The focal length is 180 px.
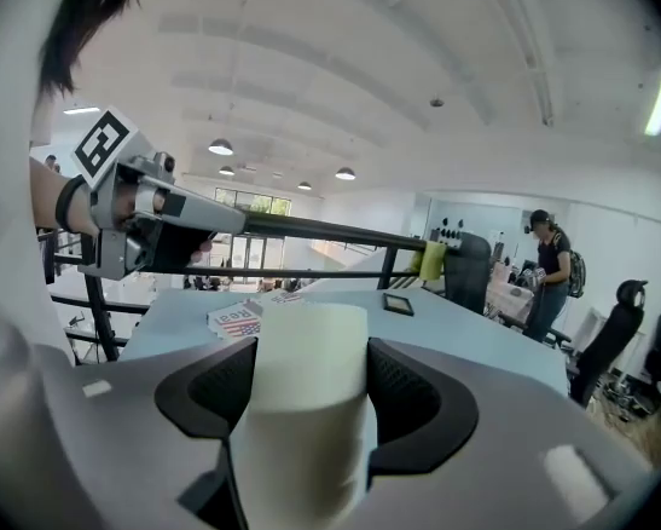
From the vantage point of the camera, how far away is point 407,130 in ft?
11.199

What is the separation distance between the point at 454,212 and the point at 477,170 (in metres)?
1.942

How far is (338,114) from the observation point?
3.336 metres

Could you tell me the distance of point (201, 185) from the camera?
5174 millimetres

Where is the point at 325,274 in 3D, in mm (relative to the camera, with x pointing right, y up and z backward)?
(-22, -42, -838)

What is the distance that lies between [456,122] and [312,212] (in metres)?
5.340

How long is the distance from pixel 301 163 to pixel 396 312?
683.3cm

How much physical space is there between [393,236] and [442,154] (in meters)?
3.690

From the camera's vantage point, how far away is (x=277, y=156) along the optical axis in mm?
5581

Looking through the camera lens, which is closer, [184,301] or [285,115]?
[184,301]

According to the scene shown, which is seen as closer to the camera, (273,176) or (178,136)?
(178,136)

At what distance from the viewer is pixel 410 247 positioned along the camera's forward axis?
106.0 cm

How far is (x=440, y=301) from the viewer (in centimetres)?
81.9

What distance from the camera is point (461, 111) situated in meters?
2.295

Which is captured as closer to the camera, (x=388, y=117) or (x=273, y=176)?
(x=388, y=117)

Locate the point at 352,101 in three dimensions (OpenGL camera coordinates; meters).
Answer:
(0.494, 3.214, -2.809)

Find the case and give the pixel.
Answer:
[308, 420]

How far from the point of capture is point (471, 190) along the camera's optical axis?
2786 millimetres
